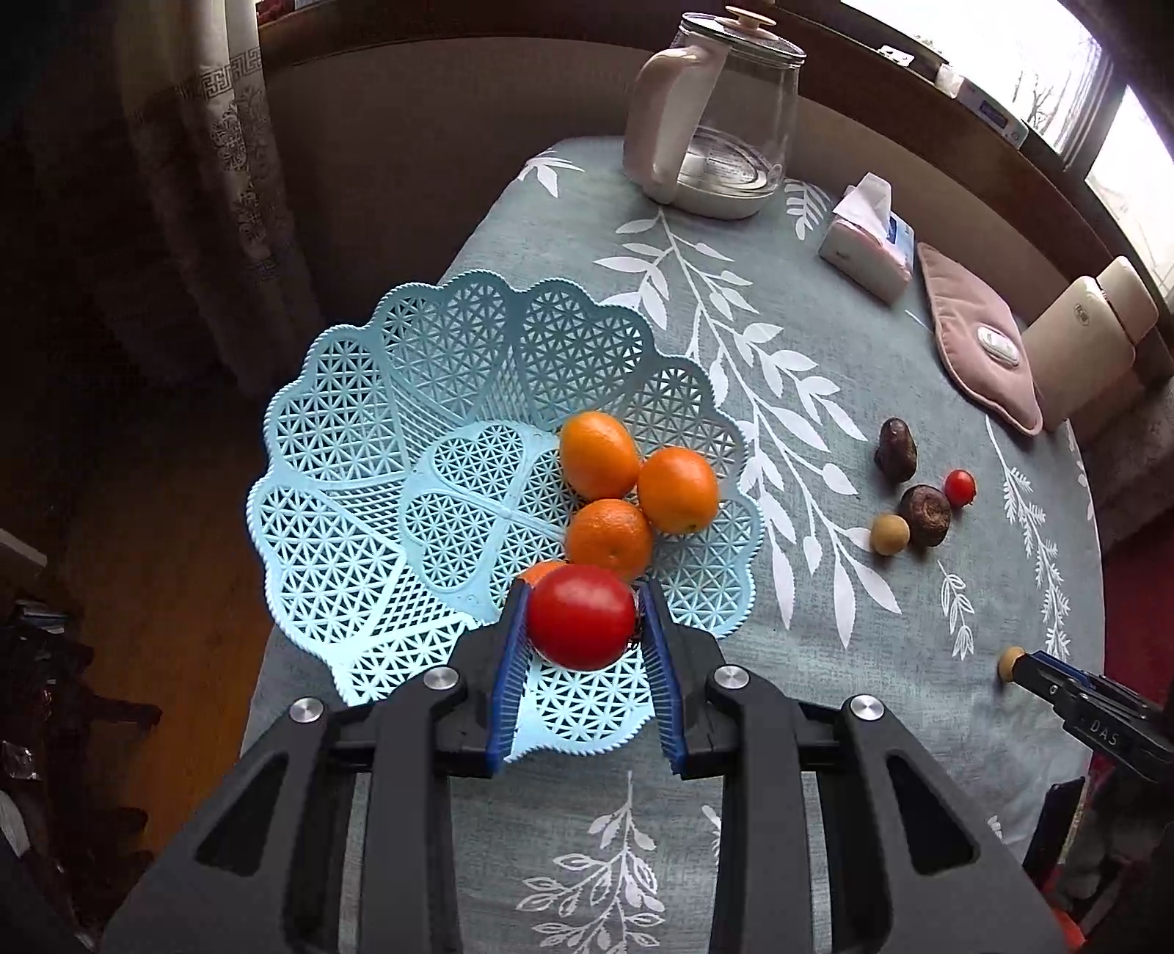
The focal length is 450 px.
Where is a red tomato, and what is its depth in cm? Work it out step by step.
Pixel: (580, 610)
Edges: (527, 617), (635, 617)
Span in pixels = 635 - 527 = 108 px
True span ≈ 2.7 cm
Depth = focal length · true span / span in pixels = 450 · 2.7 / 108 = 11.2 cm
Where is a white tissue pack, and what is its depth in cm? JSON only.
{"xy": [866, 243], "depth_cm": 31.2}
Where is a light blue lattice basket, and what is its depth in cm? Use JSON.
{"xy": [413, 485], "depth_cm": 21.2}
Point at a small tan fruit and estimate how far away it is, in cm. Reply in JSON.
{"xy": [890, 531], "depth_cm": 22.7}
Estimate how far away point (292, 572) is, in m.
0.14
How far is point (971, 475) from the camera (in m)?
0.25
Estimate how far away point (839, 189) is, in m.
0.44
